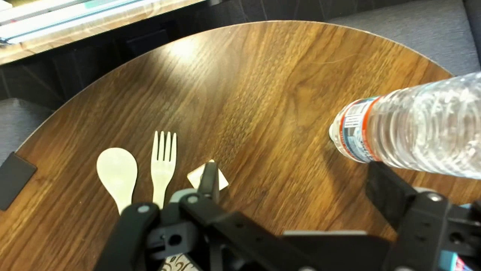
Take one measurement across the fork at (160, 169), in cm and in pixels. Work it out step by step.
True span ≈ 2.4 cm
Edges: (150, 168), (174, 171)
Apparent span = sqrt((174 - 150)^2 + (171 - 168)^2) = 24 px
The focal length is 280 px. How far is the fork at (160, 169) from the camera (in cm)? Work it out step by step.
Depth = focal length * true span / apparent span = 280 * 2.4 / 24 = 28.0 cm
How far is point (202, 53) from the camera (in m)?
0.294
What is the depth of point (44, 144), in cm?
27.1
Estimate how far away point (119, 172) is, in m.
0.277
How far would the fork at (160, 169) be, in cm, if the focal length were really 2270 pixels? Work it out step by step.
Depth = focal length * true span / apparent span = 2270 * 2.4 / 24 = 227.0 cm
